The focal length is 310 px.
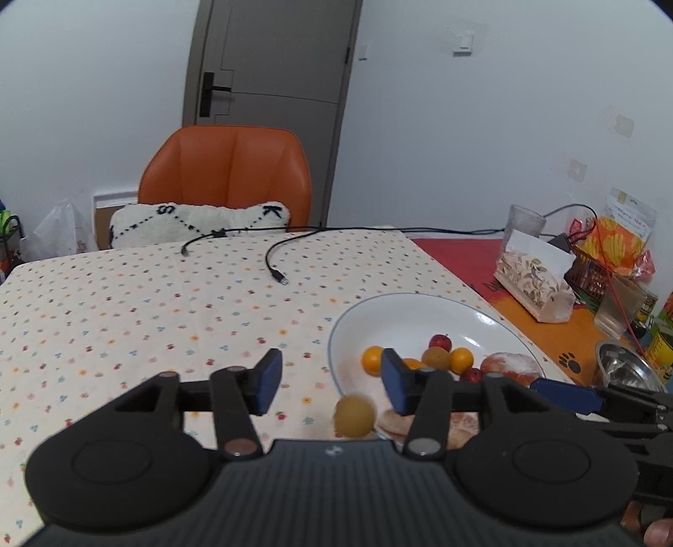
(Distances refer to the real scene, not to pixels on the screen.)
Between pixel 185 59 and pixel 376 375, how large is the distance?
1631mm

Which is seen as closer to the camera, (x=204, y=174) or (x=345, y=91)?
(x=204, y=174)

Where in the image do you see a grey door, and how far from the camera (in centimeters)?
(274, 84), 137.9 centimeters

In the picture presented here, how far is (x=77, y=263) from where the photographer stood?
0.345 meters

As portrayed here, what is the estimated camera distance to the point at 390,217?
1.383 meters

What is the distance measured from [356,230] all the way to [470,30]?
959 mm

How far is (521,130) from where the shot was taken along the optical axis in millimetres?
748

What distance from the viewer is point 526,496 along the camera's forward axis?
0.039m

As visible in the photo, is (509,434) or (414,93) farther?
(414,93)

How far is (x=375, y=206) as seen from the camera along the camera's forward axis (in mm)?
1476

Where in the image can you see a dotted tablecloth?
[126,303]

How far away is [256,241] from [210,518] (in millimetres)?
469

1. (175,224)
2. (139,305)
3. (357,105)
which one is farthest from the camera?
(357,105)

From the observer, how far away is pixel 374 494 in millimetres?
46

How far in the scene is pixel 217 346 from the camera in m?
0.273

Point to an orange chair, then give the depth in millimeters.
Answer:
(225,177), 801 millimeters

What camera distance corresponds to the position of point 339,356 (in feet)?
0.801

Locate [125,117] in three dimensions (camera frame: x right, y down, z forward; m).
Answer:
(-1.019, -0.803, 1.124)

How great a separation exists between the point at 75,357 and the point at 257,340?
0.187 m

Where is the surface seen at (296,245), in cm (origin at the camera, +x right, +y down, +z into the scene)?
(-5.8, -5.6, 49.1)
